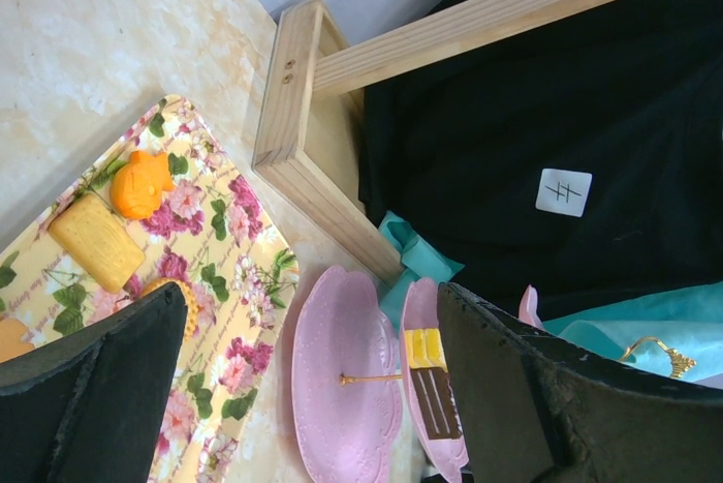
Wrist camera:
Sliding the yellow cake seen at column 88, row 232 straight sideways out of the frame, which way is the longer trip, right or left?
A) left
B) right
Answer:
B
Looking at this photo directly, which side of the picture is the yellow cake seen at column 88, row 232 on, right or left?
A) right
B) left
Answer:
B
